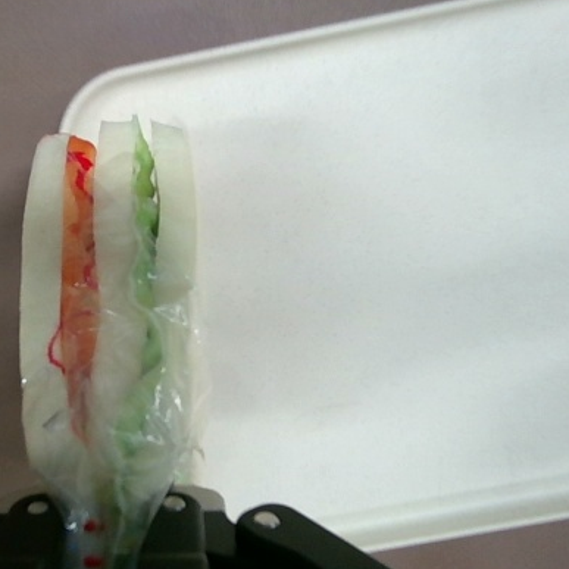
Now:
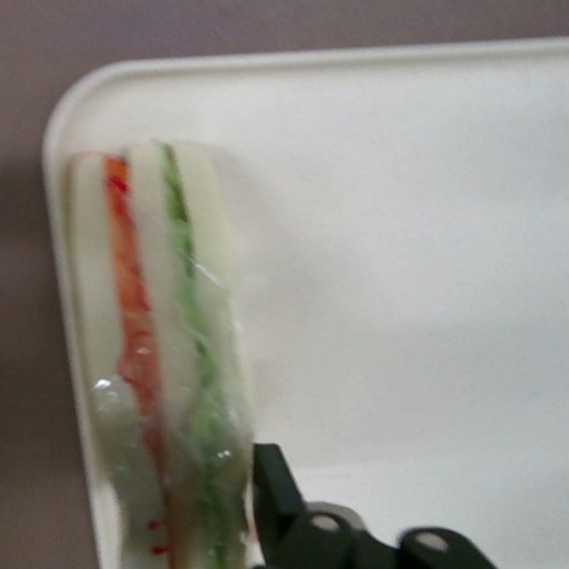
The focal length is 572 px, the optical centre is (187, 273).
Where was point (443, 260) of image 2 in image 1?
[408, 199]
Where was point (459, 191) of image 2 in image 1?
[411, 138]
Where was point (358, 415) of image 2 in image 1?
[356, 346]
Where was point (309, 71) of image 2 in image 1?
[268, 54]
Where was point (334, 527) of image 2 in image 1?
on the gripper
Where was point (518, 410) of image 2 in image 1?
[497, 323]
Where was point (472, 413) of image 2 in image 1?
[457, 331]
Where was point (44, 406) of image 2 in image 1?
hidden
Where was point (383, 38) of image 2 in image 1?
[325, 19]
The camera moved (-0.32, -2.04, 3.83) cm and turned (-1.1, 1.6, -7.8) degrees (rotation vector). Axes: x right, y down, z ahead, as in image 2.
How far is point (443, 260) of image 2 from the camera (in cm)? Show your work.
Match in image 1: (408, 199)
Lens distortion: small
Without the rotation = (408, 199) rotated by (1.1, -1.6, 7.8) degrees = (399, 218)
Parallax in x = 399 - 443 = -44 px
Pixels from centre = 399 - 187 = 212 px
Depth = (focal length × move right - pixels from centre × move ahead) / parallax = (572 × (-0.32) - 212 × 3.83) / (-44) = (-183.04 - 811.96) / (-44) = -995 / (-44) = 22.6 cm
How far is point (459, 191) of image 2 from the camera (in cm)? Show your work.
Match in image 1: (411, 138)
Lens distortion: small
Without the rotation = (411, 138) rotated by (1.1, -1.6, 7.8) degrees = (411, 158)
Parallax in x = 411 - 459 = -48 px
Pixels from centre = 411 - 187 = 224 px
Depth = (focal length × move right - pixels from centre × move ahead) / parallax = (572 × (-0.32) - 224 × 3.83) / (-48) = (-183.04 - 857.92) / (-48) = -1040.96 / (-48) = 21.7 cm
